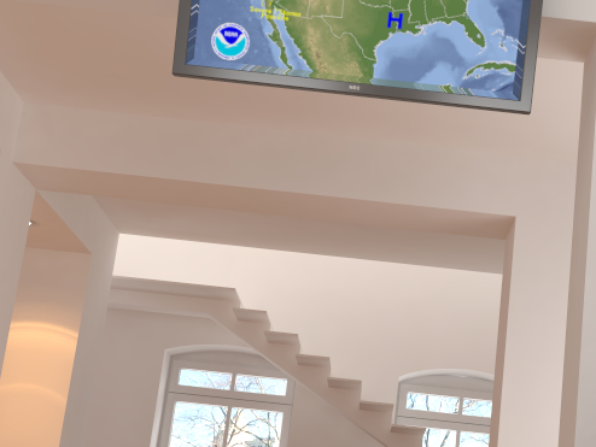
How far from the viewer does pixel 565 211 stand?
21.7 ft

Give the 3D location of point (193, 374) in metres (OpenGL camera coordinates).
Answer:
(-1.21, -1.76, -12.55)

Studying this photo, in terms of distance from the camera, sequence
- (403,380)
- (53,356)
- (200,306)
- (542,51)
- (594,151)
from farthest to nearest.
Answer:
(403,380), (200,306), (53,356), (542,51), (594,151)

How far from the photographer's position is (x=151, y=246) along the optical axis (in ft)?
35.6

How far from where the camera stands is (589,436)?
378 cm

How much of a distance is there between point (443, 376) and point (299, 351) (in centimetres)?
172

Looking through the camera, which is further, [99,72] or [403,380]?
[403,380]

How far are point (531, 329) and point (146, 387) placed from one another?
5038mm

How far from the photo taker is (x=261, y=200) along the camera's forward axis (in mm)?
6979

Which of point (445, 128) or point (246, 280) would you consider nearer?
point (445, 128)

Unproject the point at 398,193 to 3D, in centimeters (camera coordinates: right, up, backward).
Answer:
(63, 19, -670)

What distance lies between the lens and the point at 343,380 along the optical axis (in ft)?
30.2

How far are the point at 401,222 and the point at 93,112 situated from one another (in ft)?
6.78

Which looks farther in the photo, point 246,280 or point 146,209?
point 246,280

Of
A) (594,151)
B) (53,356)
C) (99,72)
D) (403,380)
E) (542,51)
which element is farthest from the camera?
(403,380)

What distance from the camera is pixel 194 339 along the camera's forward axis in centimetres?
1053

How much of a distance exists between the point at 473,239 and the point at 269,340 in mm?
2247

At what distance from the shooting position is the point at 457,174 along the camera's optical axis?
6719 mm

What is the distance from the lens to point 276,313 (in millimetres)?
10562

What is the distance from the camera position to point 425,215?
6.82m

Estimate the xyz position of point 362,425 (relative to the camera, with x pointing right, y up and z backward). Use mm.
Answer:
(575, -1820, -9505)

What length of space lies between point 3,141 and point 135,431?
4.34m

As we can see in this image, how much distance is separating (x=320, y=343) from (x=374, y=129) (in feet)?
13.7
